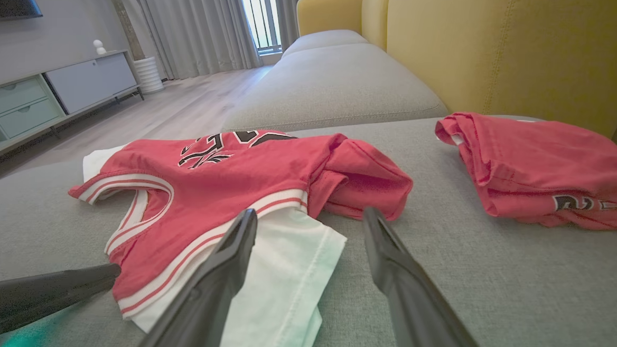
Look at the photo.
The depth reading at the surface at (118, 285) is 18.5 centimetres.
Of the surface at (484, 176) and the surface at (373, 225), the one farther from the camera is the surface at (484, 176).
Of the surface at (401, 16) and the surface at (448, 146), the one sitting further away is the surface at (401, 16).
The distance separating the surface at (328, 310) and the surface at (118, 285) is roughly 15.9 centimetres.
